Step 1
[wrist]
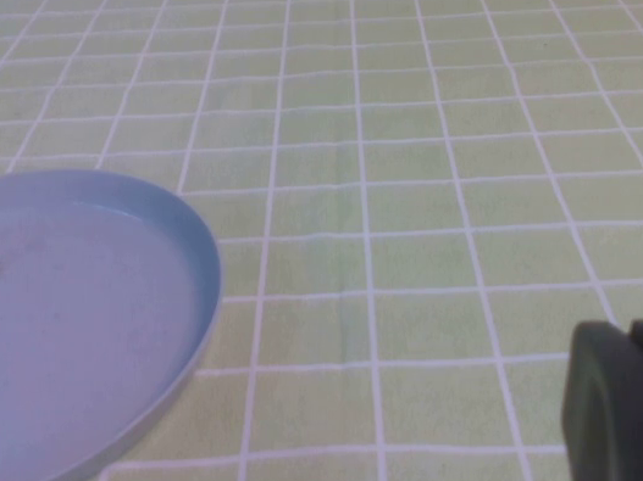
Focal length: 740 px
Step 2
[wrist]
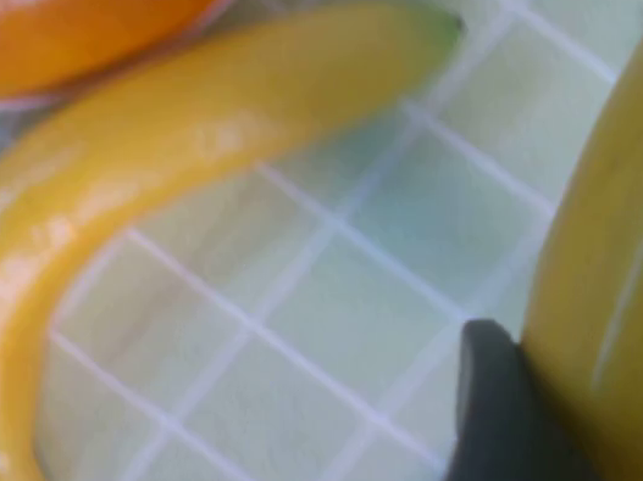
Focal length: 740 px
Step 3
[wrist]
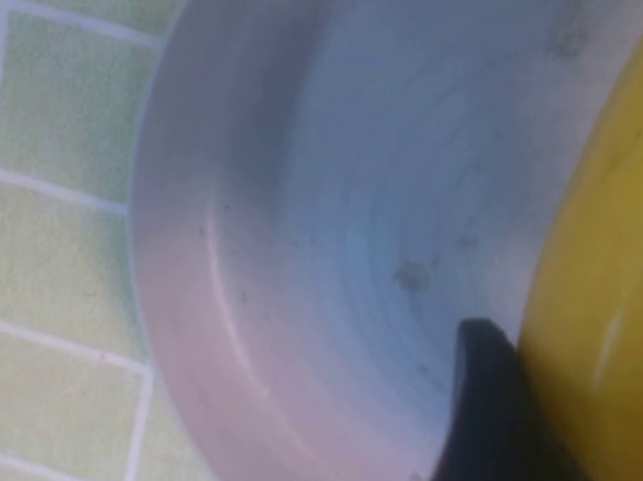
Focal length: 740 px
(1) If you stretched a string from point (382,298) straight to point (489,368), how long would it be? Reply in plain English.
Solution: I get 0.072 meters.
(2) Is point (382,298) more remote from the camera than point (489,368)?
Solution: yes
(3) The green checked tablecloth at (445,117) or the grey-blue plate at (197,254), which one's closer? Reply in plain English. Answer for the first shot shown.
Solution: That would be the grey-blue plate.
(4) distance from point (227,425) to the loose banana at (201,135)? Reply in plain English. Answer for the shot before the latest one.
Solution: Estimated: 0.090 meters.
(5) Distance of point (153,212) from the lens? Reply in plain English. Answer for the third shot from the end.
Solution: Depth: 0.352 meters.
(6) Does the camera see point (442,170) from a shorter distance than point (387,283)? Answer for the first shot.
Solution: no
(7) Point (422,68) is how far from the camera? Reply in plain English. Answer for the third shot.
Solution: Maybe 0.153 meters.
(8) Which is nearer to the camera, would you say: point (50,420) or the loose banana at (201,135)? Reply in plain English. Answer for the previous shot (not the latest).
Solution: The loose banana at (201,135), I think.
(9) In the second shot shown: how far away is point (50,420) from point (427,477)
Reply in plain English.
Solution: That's roughly 0.114 meters.
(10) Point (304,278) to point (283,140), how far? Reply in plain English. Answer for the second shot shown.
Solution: My estimate is 0.047 meters.
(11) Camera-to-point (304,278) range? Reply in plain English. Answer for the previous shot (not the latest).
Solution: The camera is 0.216 meters from point (304,278).
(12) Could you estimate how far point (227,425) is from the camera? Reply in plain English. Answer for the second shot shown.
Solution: Around 0.221 meters.
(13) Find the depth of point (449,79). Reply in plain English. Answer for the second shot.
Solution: Approximately 0.207 meters.
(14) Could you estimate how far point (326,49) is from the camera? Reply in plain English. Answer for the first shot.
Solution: I'd say 0.486 meters.
